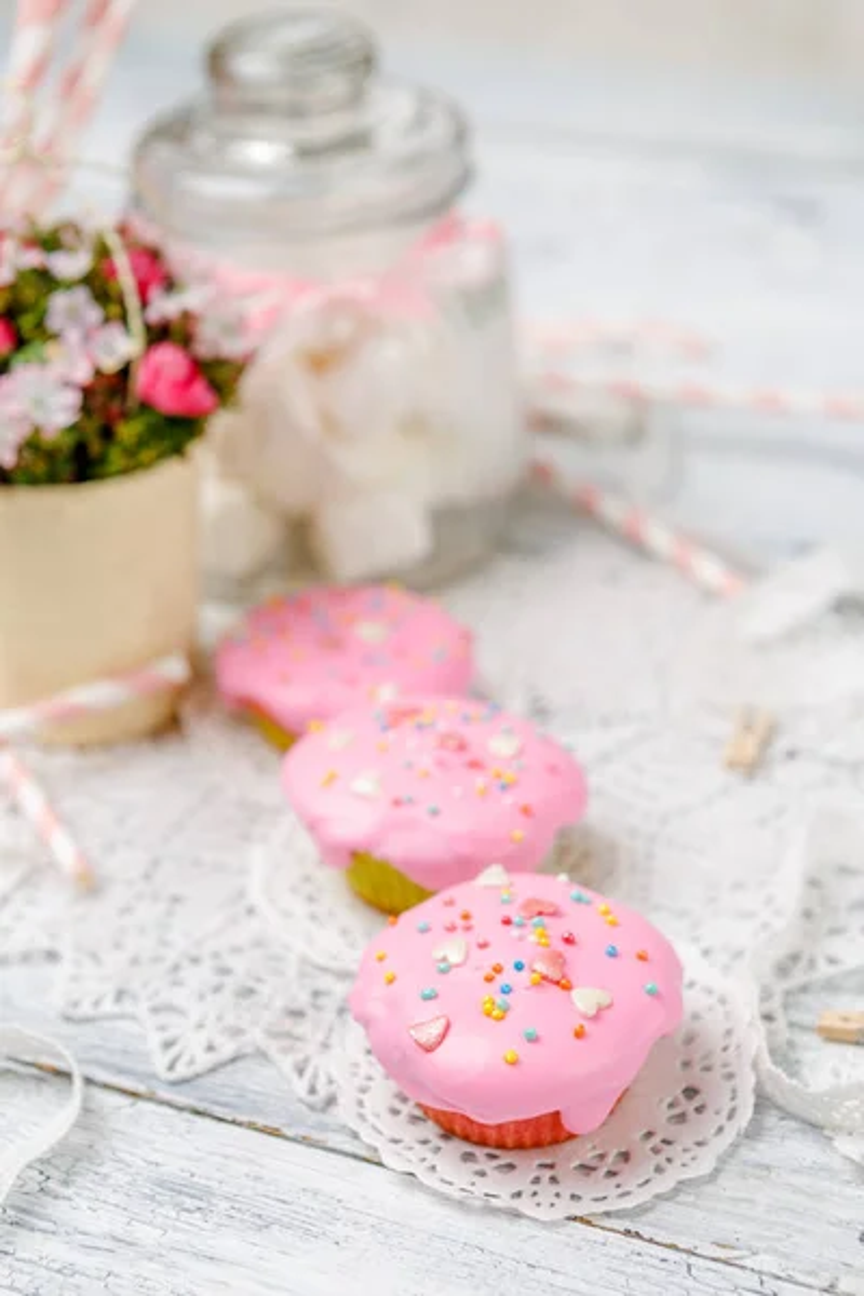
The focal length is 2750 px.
Between the pink flower seen at (173,383) and the cupcake with sprinkles seen at (519,1007), which is further from where the shot was taken?
A: the cupcake with sprinkles B: the pink flower
B: the pink flower
Between the red cupcake liner and the surface at (325,288), which is further from where the shot was taken?
A: the surface at (325,288) B: the red cupcake liner
A: the surface at (325,288)
Between the white lace doily seen at (605,1158) and the striped paper straw seen at (646,532), which is further from where the shot was taken?
A: the white lace doily B: the striped paper straw
B: the striped paper straw
Between the surface at (461,800) and the surface at (374,506), which is further from where the shot was taken?
A: the surface at (461,800) B: the surface at (374,506)
B: the surface at (374,506)
How far is it from the red cupcake liner seen at (504,1130) over to the white lace doily seen at (605,1158)?
A: 51 mm B: 5 mm C: 12 mm D: 24 mm
D: 24 mm
Less than 550 mm between the lens and the surface at (465,245)?
A: No B: Yes
A: No
